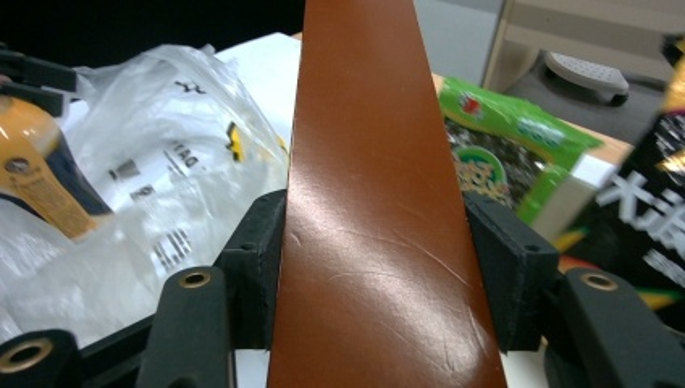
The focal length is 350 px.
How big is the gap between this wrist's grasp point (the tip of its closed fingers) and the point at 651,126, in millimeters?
153

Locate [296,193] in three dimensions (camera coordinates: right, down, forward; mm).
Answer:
(-12, 0, 94)

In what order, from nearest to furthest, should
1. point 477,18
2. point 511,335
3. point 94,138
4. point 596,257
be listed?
point 511,335, point 596,257, point 94,138, point 477,18

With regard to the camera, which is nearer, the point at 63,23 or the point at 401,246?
the point at 401,246

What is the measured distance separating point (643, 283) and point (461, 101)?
0.508 feet

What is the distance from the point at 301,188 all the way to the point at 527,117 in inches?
7.98

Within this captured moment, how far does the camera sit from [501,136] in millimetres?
246

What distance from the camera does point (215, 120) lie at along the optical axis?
1.329 feet

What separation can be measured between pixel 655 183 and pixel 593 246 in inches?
1.58

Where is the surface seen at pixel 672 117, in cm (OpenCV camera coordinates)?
(15.2, -3.5, 16.0)

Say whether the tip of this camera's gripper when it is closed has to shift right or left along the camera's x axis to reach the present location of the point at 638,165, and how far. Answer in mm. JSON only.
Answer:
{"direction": "right", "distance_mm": 134}

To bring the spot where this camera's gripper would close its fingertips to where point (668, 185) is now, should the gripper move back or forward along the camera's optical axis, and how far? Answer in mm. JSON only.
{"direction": "forward", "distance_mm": 46}

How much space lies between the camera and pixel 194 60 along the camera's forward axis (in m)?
0.301

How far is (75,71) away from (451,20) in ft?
4.518

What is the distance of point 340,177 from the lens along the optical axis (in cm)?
9.8

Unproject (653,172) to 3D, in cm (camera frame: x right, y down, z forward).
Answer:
(14.5, -1.0, 16.2)

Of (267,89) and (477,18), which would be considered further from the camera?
(477,18)

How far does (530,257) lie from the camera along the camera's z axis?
67mm

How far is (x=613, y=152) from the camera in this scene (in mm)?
407

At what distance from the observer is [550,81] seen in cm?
169.1

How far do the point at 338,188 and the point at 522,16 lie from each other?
1.476 m

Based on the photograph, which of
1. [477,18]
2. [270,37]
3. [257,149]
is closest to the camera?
[257,149]

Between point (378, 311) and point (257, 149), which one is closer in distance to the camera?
point (378, 311)

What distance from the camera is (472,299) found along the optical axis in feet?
0.261

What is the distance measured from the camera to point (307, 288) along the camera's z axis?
0.255 feet

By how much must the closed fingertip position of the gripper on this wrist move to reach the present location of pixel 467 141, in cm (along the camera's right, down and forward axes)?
(8.4, -4.5, 14.7)

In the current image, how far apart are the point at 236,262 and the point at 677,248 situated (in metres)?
0.190
